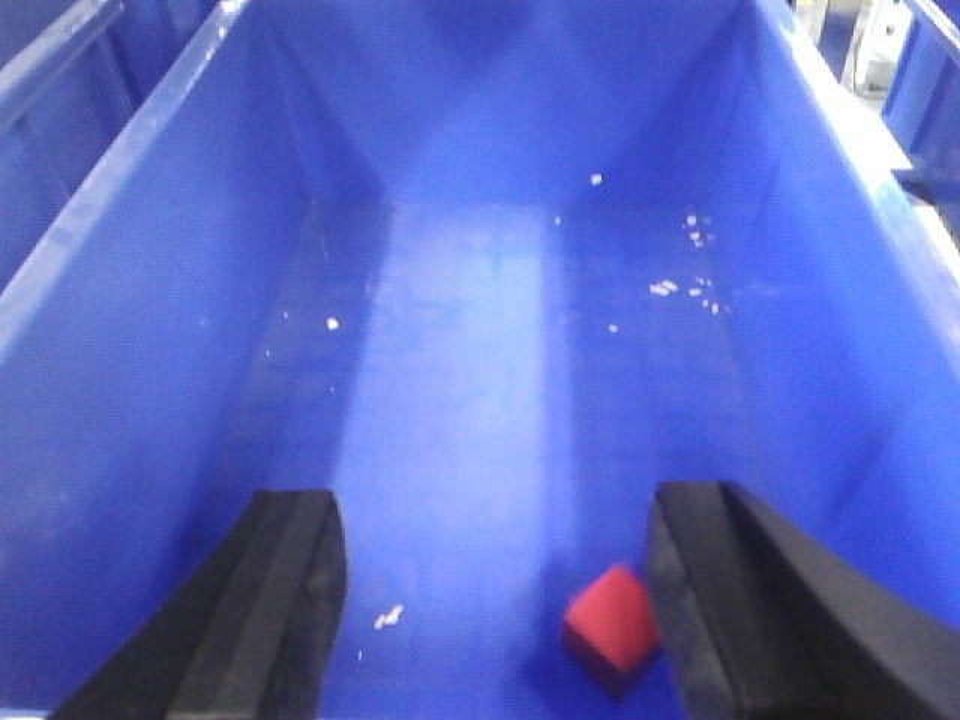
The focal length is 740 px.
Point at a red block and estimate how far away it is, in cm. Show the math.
Position in the image: (611, 633)
Edge pixels: (582, 594), (645, 657)
Size in pixels = sqrt((645 - 582)^2 + (657 - 594)^2) = 89 px
True size: about 3.7 cm
Distance from the camera = focal length * true size / size in pixels = 740 * 3.7 / 89 = 30.8 cm
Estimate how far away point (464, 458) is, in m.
0.429
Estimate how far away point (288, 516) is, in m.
0.104
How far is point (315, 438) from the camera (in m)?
0.442
